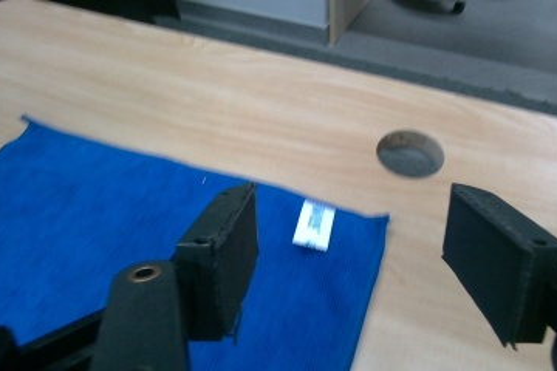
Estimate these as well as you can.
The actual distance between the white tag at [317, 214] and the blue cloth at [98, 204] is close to 14.9 centimeters.
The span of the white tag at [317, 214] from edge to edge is 2.0 centimeters.
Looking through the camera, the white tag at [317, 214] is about 20.9 centimeters away.
